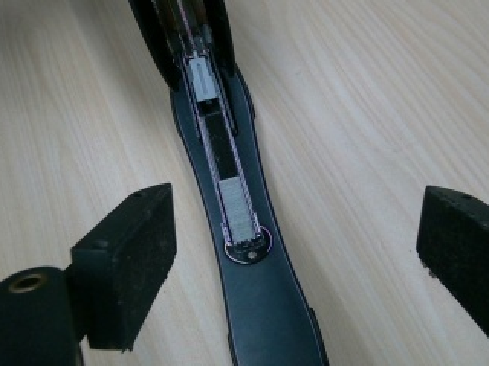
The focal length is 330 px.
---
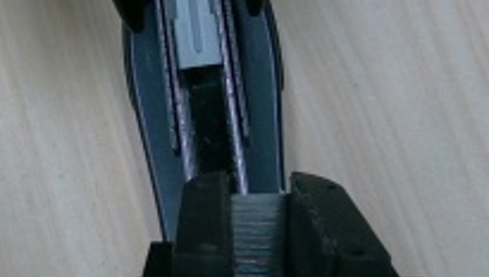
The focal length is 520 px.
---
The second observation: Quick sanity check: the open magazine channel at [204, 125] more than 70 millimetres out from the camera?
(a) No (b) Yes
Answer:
(b)
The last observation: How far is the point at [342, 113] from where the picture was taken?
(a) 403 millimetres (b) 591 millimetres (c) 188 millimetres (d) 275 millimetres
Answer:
(c)
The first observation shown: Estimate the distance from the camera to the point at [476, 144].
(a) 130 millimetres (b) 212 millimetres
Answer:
(b)
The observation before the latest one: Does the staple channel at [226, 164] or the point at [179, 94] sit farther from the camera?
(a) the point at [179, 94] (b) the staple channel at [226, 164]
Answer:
(a)
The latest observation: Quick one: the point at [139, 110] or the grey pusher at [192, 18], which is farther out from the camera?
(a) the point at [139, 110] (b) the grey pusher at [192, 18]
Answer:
(a)
